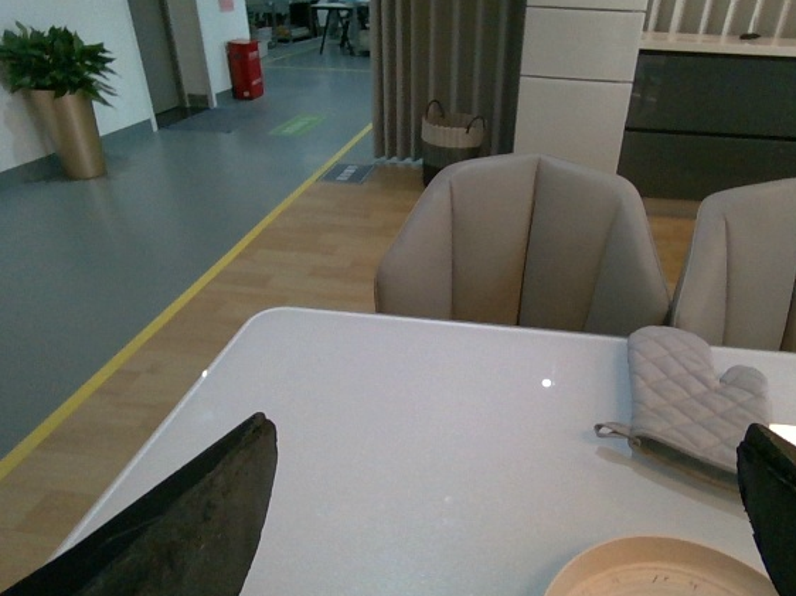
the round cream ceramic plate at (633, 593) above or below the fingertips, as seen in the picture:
Below.
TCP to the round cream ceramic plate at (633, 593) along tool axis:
191 millimetres.
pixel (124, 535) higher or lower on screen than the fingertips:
Lower.
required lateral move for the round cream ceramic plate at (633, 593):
Right.
